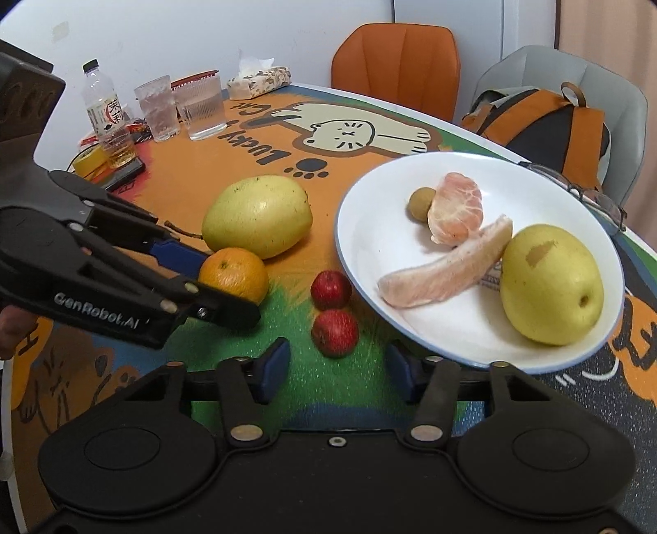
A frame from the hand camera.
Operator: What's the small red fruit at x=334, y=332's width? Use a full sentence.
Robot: From the image, the width of the small red fruit at x=334, y=332 is estimated at 1.0 inches.
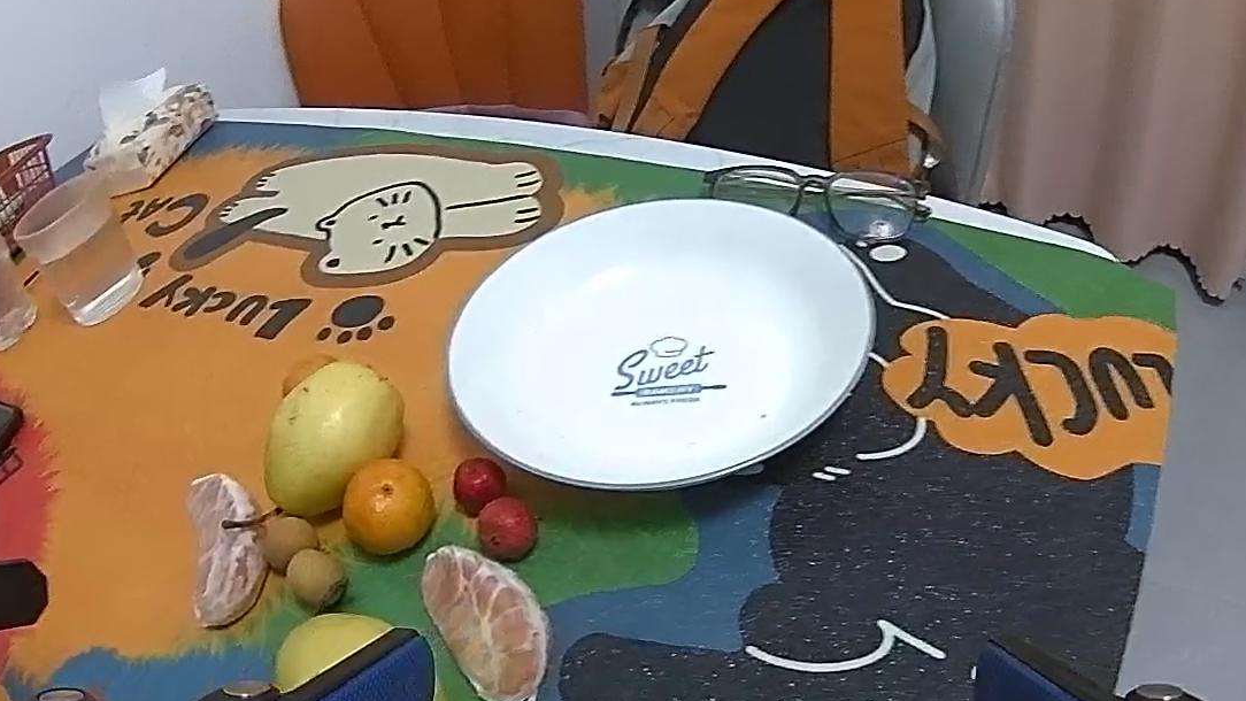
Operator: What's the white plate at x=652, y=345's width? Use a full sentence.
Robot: From the image, the width of the white plate at x=652, y=345 is estimated at 8.0 inches.
